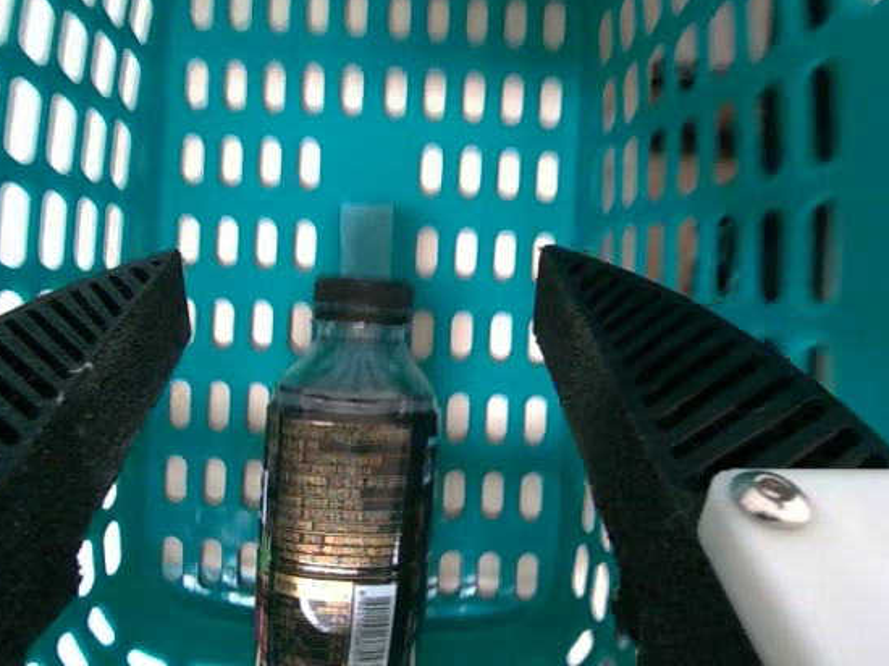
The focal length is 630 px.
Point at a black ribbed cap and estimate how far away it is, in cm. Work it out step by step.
Pixel: (372, 301)
Edge pixels: (314, 297), (410, 303)
Size in pixels = √((410 - 314)² + (303 - 297)²) = 96 px
Actual size ≈ 3.9 cm
Distance = focal length · actual size / size in pixels = 630 · 3.9 / 96 = 25.6 cm
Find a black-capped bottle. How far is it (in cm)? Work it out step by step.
Pixel: (354, 411)
Edge pixels: (265, 469), (431, 479)
Size in pixels = √((431 - 265)² + (479 - 469)²) = 166 px
Actual size ≈ 6.2 cm
Distance = focal length · actual size / size in pixels = 630 · 6.2 / 166 = 23.5 cm
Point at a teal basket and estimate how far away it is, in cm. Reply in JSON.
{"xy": [655, 80], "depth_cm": 23.6}
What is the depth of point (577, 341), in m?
0.109
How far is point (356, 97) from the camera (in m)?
0.295
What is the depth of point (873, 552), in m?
0.062
